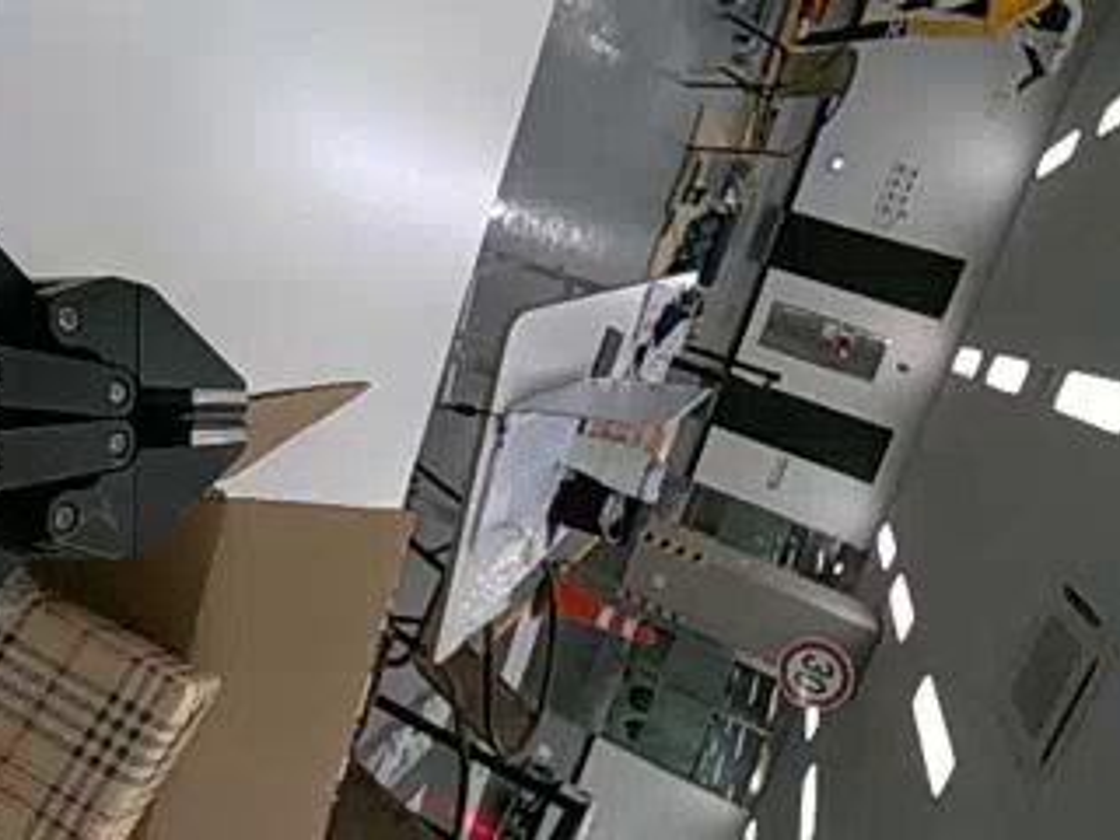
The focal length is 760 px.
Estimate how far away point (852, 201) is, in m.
9.490
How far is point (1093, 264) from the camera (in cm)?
560.9
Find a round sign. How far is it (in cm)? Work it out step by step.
Position in the image: (813, 659)
Edge pixels: (782, 673), (852, 673)
Apparent size = 852 − 782 = 70 px
Physical size ≈ 41.3 cm
Distance = focal length × physical size / apparent size = 760 × 41.3 / 70 = 448.4 cm
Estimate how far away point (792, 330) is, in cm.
999.4
